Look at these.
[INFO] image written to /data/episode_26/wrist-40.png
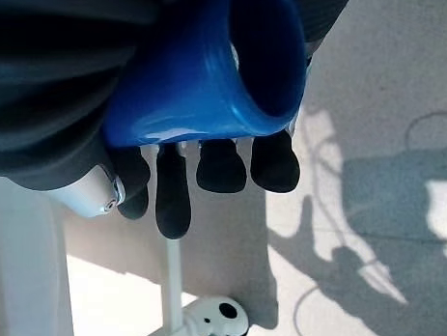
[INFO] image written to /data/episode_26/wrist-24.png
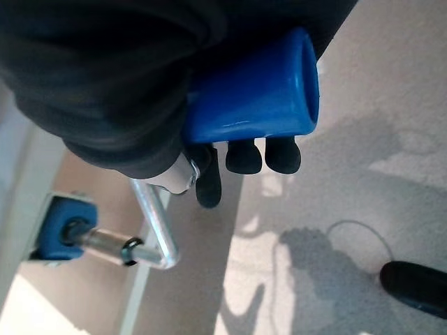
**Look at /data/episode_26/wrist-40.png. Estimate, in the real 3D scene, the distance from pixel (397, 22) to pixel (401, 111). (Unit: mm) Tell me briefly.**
approx 132 mm

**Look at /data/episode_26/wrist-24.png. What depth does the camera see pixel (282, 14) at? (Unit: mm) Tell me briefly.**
Estimated at 67 mm.

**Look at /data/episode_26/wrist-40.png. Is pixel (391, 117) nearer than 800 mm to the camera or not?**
yes

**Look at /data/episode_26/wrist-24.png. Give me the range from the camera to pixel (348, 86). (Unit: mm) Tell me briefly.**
Around 551 mm.

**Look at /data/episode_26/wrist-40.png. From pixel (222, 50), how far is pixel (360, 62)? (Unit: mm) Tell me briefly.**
~552 mm

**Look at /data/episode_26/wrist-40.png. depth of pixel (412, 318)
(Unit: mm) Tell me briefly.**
Estimated at 518 mm.

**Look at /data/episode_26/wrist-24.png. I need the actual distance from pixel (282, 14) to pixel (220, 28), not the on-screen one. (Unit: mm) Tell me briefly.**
Just about 26 mm.

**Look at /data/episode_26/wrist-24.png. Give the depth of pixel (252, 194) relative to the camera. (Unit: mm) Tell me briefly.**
I'd estimate 584 mm.

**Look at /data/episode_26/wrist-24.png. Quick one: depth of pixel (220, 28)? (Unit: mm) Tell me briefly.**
It's 54 mm away.

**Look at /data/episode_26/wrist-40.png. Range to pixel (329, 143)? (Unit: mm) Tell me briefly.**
Looks like 575 mm.

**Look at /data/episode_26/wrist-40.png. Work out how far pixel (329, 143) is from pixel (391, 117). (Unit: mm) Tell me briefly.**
I'd say 96 mm.

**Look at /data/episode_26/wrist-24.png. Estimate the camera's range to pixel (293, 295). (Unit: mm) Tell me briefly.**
Around 479 mm.

